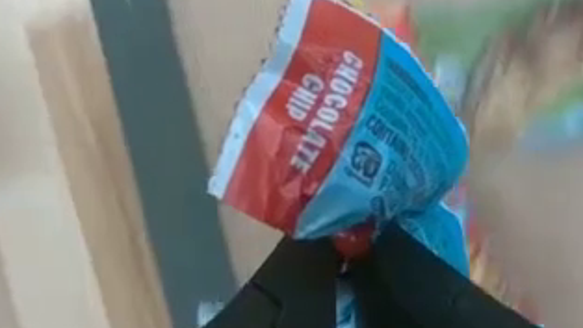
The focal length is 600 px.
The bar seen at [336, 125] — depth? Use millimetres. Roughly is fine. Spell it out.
Ninety millimetres
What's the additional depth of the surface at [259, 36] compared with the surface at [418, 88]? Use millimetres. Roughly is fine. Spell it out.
Eighty-eight millimetres
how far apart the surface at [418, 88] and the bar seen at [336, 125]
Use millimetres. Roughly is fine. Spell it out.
Fifteen millimetres
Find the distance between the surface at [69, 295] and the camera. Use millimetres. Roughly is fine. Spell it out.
Two hundred seven millimetres
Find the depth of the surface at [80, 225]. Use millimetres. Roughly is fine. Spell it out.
Two hundred two millimetres
